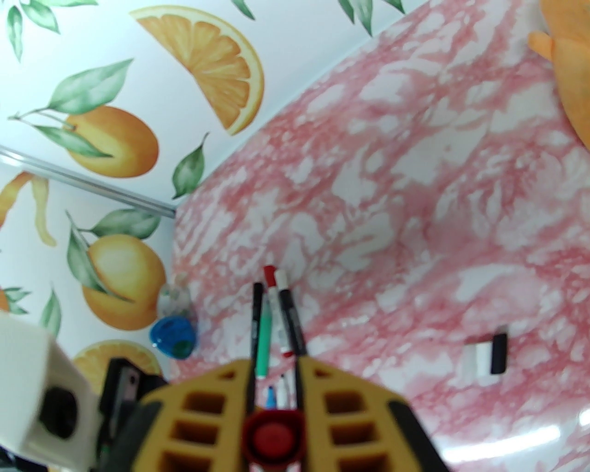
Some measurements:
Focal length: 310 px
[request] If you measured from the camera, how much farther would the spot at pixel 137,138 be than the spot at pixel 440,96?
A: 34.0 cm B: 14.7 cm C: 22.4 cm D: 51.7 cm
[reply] A: 34.0 cm
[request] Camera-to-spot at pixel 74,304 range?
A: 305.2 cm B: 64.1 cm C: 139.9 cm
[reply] B: 64.1 cm
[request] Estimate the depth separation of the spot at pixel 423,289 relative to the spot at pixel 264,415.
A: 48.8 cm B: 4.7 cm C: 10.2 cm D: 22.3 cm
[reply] D: 22.3 cm
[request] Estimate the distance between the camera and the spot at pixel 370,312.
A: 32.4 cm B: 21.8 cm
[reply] A: 32.4 cm
